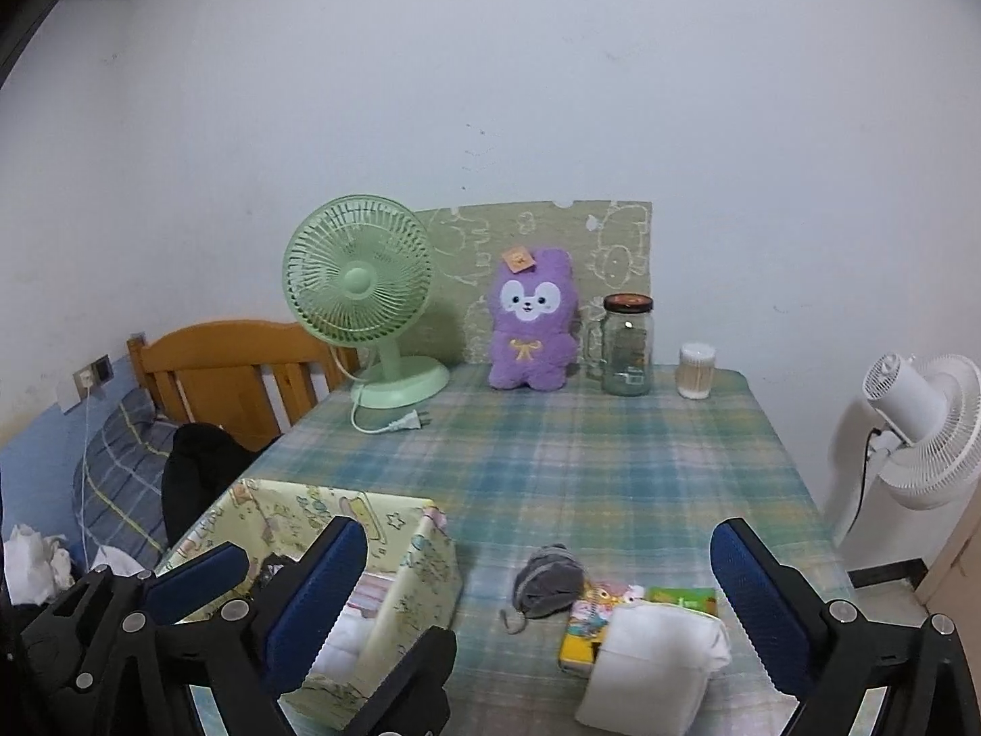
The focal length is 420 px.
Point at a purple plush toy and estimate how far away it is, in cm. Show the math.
Position in the image: (531, 304)
Edges: (533, 249), (533, 388)
Apparent size = 388 - 249 = 139 px
True size ≈ 22.2 cm
Distance = focal length * true size / apparent size = 420 * 22.2 / 139 = 67.1 cm
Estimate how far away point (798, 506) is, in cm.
37.2
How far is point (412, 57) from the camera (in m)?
0.50
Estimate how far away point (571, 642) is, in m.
0.25
